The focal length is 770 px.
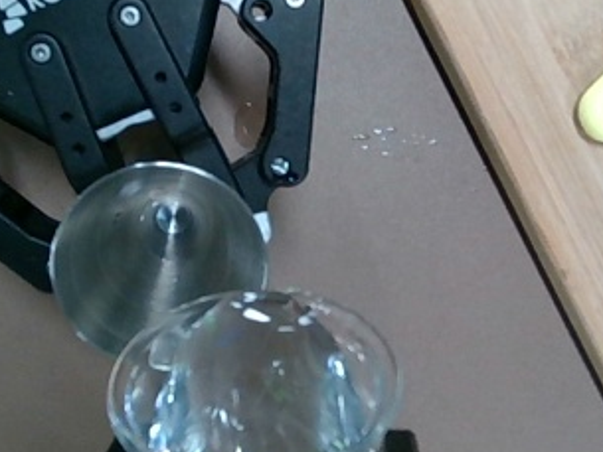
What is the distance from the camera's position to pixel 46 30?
0.601 ft

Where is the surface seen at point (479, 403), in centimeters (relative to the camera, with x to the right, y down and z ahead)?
(7.0, 6.9, 30.0)

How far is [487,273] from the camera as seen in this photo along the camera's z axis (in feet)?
0.975

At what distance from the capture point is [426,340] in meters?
0.298

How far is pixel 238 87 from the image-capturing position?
0.288 m

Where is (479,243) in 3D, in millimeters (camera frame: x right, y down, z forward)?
(69, 7, 296)

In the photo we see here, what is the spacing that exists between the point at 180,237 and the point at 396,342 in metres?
0.153

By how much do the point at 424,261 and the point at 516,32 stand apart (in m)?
0.093

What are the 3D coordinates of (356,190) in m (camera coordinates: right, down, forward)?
(0.021, -0.014, 0.292)

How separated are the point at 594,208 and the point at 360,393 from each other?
0.571 ft

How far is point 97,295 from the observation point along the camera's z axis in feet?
0.540

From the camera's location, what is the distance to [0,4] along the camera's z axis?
18.2 cm

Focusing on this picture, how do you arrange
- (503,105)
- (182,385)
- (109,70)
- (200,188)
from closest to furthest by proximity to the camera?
(182,385)
(200,188)
(109,70)
(503,105)

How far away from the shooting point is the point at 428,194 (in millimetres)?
294

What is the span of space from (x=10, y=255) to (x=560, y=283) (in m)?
0.193

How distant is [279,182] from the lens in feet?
0.665

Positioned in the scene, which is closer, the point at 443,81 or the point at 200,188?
the point at 200,188

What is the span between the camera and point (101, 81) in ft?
0.610

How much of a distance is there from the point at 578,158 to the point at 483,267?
2.15 inches

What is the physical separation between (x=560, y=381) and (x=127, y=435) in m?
0.212

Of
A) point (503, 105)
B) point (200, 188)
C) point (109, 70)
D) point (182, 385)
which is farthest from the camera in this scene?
point (503, 105)

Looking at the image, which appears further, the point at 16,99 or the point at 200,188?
the point at 16,99

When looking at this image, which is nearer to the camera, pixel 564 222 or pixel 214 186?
pixel 214 186
